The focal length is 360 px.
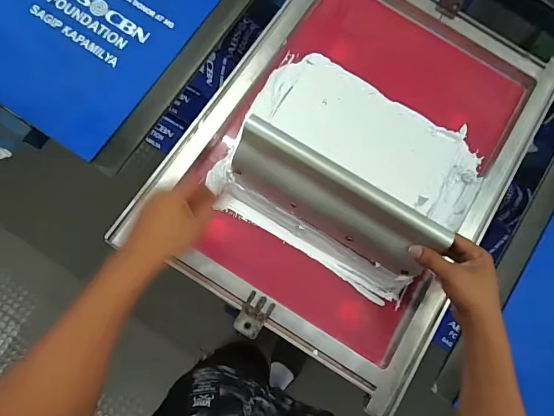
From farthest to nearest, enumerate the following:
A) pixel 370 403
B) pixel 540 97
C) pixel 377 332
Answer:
pixel 540 97, pixel 377 332, pixel 370 403

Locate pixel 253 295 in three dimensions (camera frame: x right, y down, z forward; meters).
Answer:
(-0.033, 0.127, 0.512)

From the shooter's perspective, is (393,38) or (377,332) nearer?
(377,332)

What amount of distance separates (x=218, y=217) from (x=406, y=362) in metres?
0.355

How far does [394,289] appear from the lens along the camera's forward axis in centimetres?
54.7

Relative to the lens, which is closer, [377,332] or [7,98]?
[377,332]

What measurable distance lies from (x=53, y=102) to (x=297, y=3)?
44.4 cm

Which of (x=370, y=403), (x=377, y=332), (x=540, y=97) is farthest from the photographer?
(x=540, y=97)

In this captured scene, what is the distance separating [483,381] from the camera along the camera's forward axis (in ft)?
1.271

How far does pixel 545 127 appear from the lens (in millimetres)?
990

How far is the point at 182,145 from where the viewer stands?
56.4 centimetres

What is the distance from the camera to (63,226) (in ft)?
4.984

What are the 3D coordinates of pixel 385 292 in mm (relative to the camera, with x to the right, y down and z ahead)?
(170, 133, 549)

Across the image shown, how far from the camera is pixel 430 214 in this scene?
58.1cm

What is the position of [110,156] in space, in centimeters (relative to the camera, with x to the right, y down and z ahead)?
(-27.4, -8.4, 60.2)

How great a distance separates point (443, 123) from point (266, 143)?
0.336m

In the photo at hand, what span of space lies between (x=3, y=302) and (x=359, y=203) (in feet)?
4.876

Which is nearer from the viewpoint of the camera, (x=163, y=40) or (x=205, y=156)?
(x=205, y=156)

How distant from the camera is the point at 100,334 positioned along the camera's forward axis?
345 mm

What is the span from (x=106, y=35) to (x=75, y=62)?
71 mm

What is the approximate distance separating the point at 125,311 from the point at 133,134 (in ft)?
1.137

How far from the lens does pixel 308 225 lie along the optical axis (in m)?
0.536

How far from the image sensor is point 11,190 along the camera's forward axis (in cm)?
142.7
